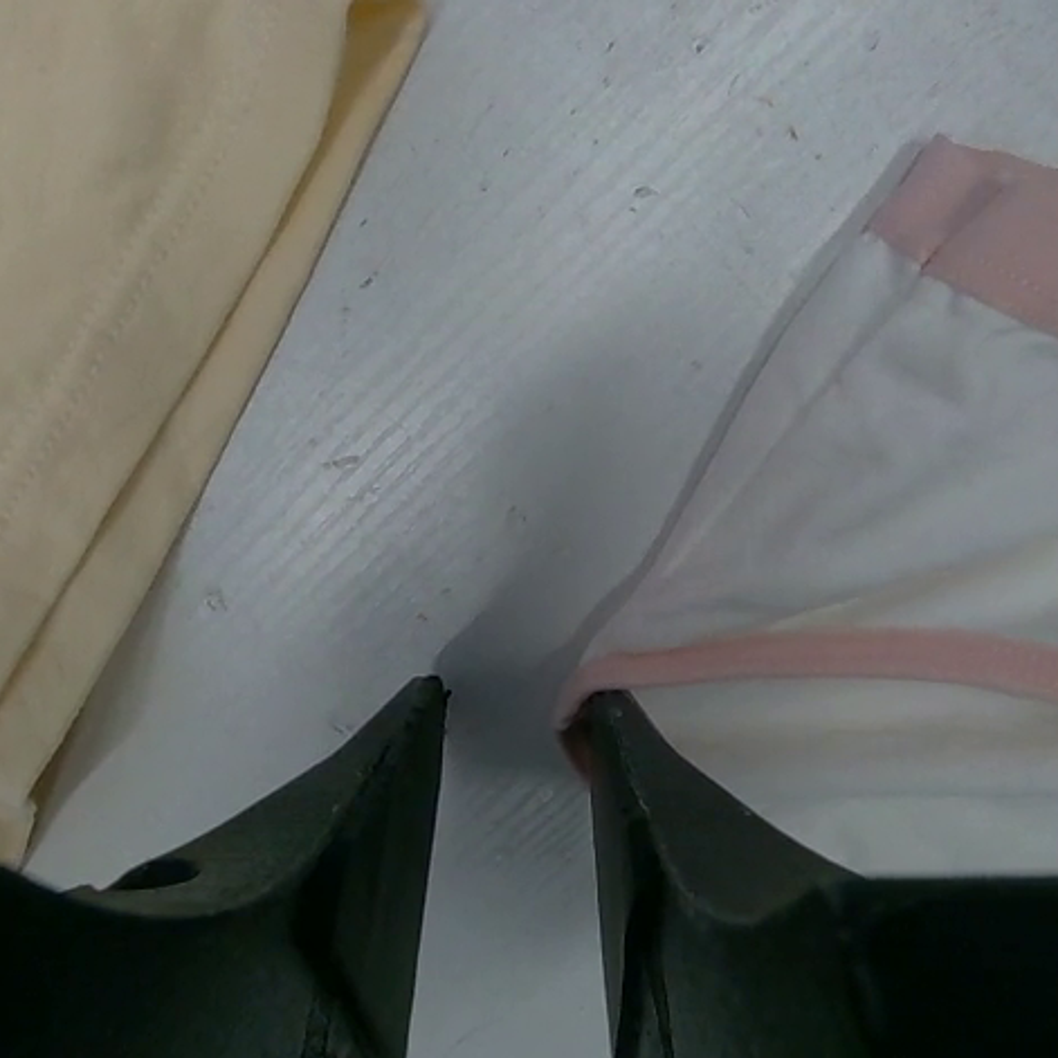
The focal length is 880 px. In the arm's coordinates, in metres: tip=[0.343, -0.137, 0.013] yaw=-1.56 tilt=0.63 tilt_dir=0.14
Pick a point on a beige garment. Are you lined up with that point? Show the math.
Beige garment: pixel (86, 192)
Going straight down, the gripper lands at: (520, 685)
Offset right in the picture ≈ -0.063 m
Offset up in the picture ≈ 0.080 m
Picture right, in the arm's axes = (cos(yaw), sin(yaw)) = (cos(-1.56), sin(-1.56)) = (0.011, -1.000)
Picture up, in the arm's axes = (-sin(yaw), cos(yaw)) = (1.000, 0.011)
Move = offset right × picture right + offset up × picture up = -0.063 × (0.011, -1.000) + 0.080 × (1.000, 0.011) = (0.079, 0.064) m
New position = tip + move = (0.343, -0.137) + (0.079, 0.064) = (0.422, -0.073) m
Length of the move = √(0.079² + 0.064²) = 0.102 m
Lined up (within 0.02 m)? 0.102 ≥ 0.02, so no
